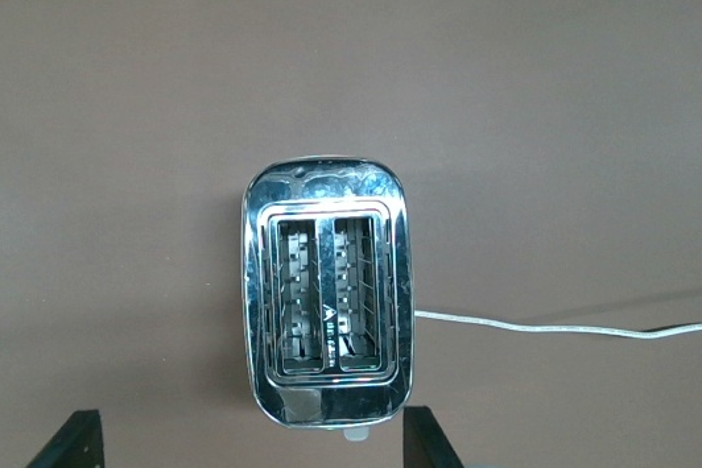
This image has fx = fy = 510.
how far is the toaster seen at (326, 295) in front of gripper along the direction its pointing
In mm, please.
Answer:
295
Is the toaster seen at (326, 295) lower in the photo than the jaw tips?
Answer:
no
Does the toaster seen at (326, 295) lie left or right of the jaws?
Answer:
right
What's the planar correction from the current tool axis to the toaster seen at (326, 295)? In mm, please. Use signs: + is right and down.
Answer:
49, 33
